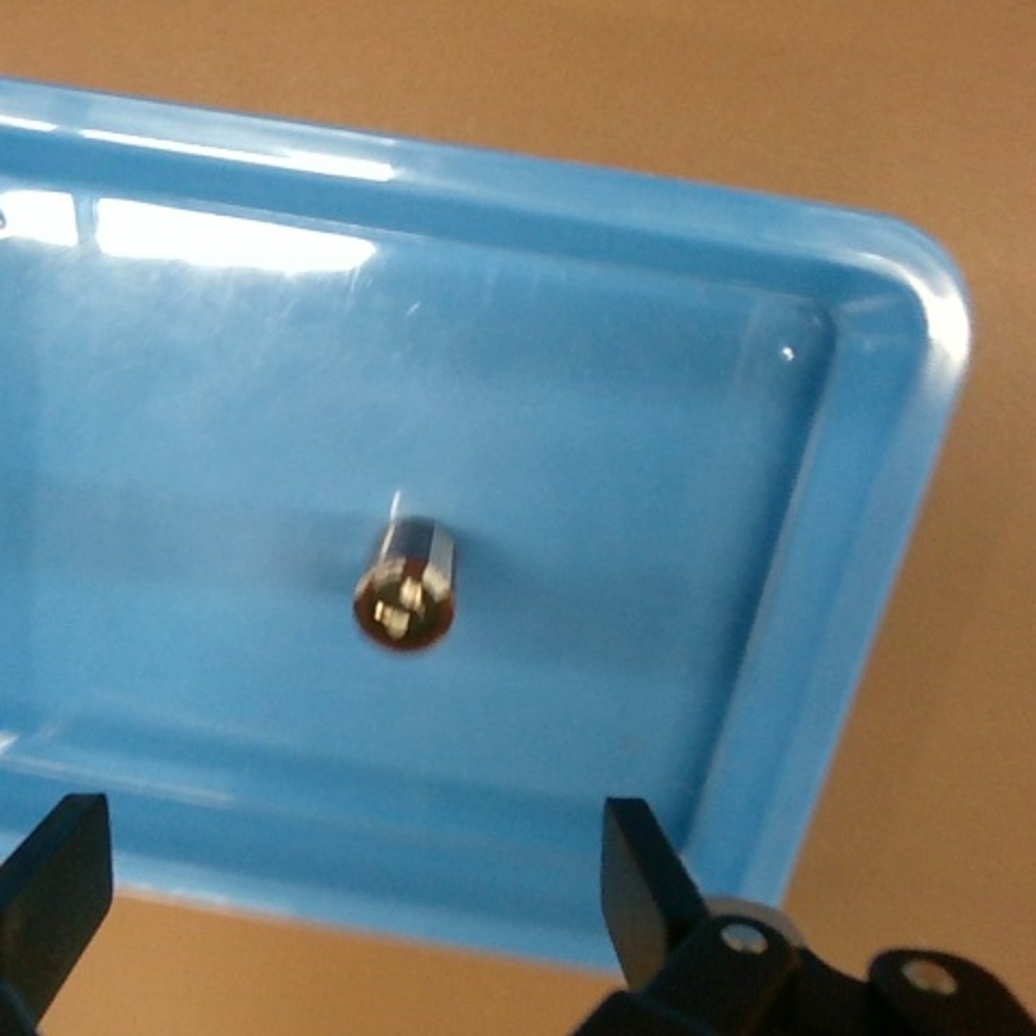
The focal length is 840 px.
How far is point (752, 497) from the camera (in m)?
0.278
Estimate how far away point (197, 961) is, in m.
0.350
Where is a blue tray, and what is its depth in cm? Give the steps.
Pixel: (154, 350)
Edges: (285, 913), (413, 142)
Size in the image = √((413 - 285)² + (913 - 142)²) = 782 px
Actual size ≈ 25.9 cm
Depth = focal length · actual size / size in the image = 840 · 25.9 / 782 = 27.8 cm
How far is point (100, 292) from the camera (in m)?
0.269
